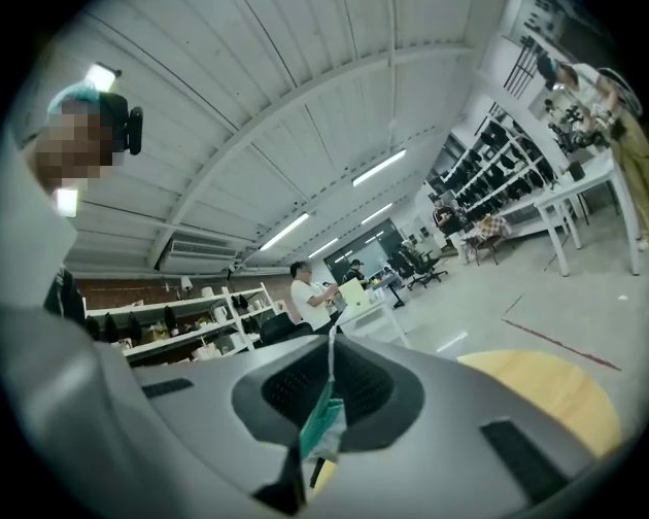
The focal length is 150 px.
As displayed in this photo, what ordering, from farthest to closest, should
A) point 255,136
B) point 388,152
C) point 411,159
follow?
point 411,159
point 388,152
point 255,136

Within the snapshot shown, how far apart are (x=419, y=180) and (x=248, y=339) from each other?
6.430 metres

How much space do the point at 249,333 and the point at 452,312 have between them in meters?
3.105

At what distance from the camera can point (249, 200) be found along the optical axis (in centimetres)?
224.7

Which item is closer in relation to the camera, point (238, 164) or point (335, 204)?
point (238, 164)

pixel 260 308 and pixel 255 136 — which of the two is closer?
pixel 255 136

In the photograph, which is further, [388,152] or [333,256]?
[333,256]

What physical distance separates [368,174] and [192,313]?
388.5 centimetres

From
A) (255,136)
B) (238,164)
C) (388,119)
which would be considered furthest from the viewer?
(388,119)

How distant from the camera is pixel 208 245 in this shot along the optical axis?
89.81 inches

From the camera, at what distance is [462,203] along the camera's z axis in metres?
2.666

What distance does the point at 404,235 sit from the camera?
15.827ft

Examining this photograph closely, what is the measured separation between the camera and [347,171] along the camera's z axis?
279.6 centimetres

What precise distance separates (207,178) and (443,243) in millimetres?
6524

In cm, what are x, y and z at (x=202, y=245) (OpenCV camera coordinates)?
(-199.8, -22.1, 217.8)

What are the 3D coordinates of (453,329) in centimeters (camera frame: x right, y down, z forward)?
(149.5, 82.1, 138.8)

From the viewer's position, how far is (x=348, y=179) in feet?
9.492

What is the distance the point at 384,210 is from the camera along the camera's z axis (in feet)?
16.572

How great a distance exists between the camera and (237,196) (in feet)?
6.690

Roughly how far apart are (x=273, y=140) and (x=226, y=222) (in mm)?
1575

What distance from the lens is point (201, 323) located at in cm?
174.7

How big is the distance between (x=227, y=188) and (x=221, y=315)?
6.168ft

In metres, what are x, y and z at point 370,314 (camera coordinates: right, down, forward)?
(0.607, 0.739, 1.954)
